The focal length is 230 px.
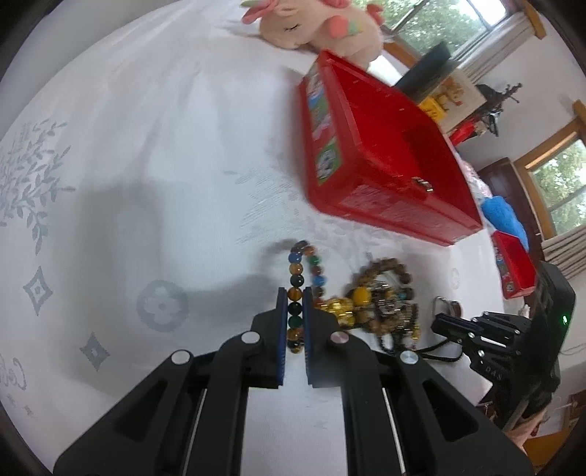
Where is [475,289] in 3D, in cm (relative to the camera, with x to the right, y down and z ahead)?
(31.3, 8.4, 28.8)

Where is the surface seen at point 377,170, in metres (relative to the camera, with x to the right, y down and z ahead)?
(0.055, -0.047, 0.137)

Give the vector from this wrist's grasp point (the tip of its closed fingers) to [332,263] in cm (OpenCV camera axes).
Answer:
(3.0, -1.7, 4.3)

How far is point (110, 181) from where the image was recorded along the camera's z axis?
0.12 meters

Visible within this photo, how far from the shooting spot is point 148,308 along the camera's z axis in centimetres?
10.7

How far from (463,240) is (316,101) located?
0.34m

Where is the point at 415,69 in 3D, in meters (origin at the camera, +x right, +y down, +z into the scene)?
(0.248, -0.350, 0.308)

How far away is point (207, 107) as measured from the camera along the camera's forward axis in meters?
0.18

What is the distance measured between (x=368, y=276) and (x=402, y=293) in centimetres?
4.3

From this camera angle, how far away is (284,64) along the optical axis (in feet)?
0.91

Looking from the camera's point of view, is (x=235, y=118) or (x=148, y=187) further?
(x=235, y=118)

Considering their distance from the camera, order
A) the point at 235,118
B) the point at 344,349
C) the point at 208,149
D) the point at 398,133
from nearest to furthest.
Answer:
the point at 344,349, the point at 208,149, the point at 235,118, the point at 398,133

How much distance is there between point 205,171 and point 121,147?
0.261 feet

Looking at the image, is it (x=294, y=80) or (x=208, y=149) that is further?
(x=294, y=80)

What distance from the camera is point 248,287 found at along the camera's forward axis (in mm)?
139

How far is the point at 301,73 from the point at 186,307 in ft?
1.16

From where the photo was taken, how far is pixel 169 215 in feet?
0.43

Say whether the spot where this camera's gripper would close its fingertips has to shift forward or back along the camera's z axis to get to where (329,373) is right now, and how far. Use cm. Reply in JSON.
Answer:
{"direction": "back", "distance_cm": 6.7}

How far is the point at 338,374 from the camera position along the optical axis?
0.209ft

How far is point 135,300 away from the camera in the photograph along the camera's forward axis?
10.5cm

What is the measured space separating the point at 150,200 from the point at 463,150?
3.16 meters

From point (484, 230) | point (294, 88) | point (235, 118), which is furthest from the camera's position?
point (484, 230)

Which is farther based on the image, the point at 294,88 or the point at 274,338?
the point at 294,88

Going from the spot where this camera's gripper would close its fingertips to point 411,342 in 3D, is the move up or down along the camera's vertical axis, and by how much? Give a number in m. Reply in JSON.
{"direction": "down", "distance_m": 0.057}

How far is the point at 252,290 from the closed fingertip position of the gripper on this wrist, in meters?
0.03

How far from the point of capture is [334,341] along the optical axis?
0.07 meters

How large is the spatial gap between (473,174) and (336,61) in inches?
98.11
